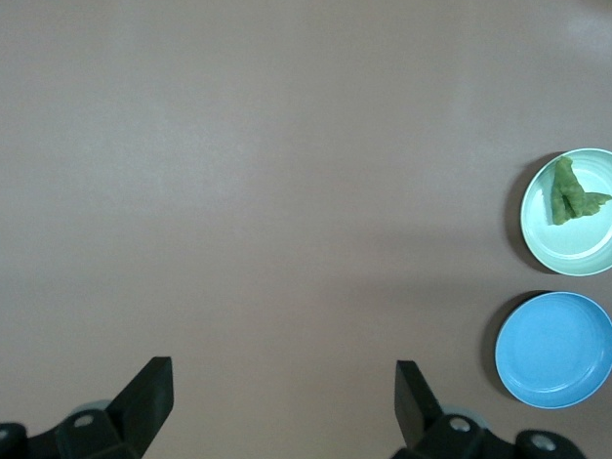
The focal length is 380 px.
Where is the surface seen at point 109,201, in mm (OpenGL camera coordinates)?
(-307, 43, -591)

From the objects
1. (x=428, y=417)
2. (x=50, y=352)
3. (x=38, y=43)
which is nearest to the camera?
(x=428, y=417)

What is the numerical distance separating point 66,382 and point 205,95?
51.8 cm

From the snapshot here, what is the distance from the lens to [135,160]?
586mm

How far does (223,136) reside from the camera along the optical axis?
585 millimetres

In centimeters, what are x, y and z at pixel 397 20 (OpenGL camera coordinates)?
(13.9, 31.7, -57.3)

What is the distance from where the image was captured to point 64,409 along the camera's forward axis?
0.621 meters

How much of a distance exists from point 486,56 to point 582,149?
20.3 centimetres

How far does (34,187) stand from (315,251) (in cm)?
44.9

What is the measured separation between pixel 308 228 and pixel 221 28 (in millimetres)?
329

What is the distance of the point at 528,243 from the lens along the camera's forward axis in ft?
1.909

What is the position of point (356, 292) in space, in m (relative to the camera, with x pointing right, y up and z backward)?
(0.082, -0.102, -0.610)

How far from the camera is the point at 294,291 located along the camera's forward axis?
1.997 ft

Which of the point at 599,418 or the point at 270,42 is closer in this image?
the point at 270,42

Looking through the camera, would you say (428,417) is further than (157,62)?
No

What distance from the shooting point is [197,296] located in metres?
0.607

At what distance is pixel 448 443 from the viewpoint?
0.097m

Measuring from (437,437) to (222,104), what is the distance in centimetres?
56.4

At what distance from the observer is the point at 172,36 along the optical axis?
1.873 feet

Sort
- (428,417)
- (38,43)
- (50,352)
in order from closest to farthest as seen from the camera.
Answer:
(428,417)
(38,43)
(50,352)

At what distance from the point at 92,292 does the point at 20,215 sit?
0.533 feet

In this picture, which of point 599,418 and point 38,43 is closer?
point 38,43

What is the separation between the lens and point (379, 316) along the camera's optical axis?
614mm
